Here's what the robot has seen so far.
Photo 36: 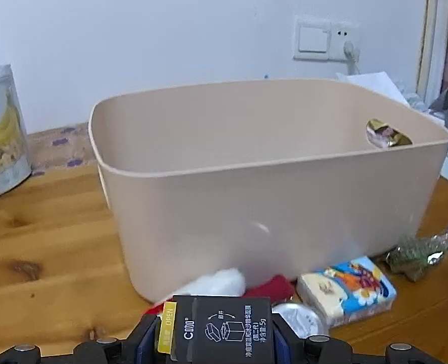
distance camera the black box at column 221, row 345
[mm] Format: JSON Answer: {"answer_mm": 115}
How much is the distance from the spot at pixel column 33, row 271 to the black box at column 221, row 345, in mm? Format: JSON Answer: {"answer_mm": 251}
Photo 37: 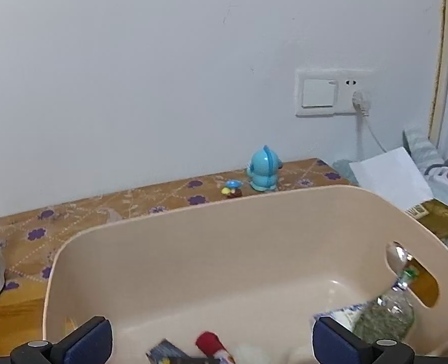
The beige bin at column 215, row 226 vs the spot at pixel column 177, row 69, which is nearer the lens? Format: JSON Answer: {"answer": "beige bin at column 215, row 226"}
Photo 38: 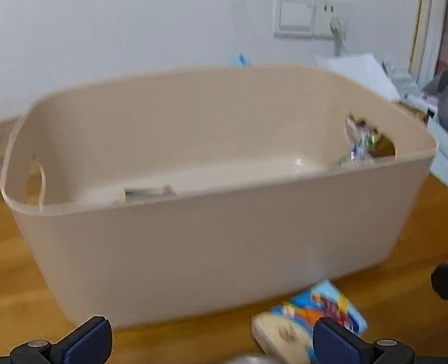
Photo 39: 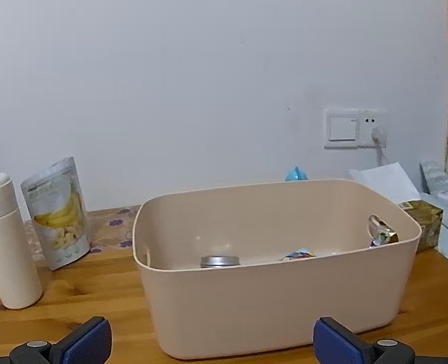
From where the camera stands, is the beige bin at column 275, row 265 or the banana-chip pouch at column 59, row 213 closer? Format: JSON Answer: {"answer": "beige bin"}
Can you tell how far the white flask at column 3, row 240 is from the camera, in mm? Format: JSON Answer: {"answer_mm": 402}
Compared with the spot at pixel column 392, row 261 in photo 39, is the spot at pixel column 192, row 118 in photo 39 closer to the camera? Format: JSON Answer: {"answer": false}
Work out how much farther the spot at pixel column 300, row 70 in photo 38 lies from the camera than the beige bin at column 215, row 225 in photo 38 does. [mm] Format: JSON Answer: {"answer_mm": 189}
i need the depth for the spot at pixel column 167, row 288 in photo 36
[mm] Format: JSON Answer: {"answer_mm": 248}
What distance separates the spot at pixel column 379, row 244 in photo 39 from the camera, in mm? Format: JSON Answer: {"answer_mm": 435}
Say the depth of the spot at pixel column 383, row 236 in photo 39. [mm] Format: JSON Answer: {"answer_mm": 432}
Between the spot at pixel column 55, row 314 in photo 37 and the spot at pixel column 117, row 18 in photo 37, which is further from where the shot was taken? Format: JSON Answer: {"answer": "spot at pixel column 117, row 18 in photo 37"}
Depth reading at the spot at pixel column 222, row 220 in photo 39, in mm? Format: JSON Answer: {"answer_mm": 493}
